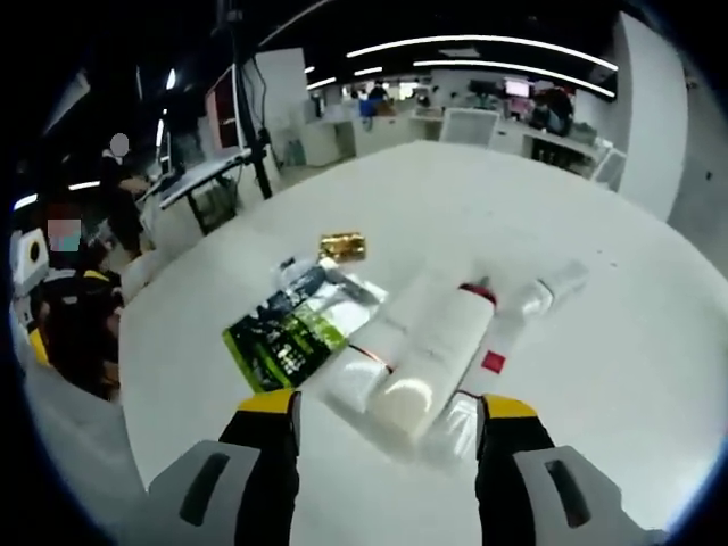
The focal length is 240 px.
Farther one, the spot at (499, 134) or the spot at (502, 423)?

the spot at (499, 134)

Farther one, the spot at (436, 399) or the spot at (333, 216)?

the spot at (333, 216)

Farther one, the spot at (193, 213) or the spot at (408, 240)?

the spot at (193, 213)

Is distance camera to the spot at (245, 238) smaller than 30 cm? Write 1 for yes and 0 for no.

0

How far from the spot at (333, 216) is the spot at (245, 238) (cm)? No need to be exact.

17 cm

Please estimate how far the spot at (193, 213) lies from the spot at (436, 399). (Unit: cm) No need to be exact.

162 cm

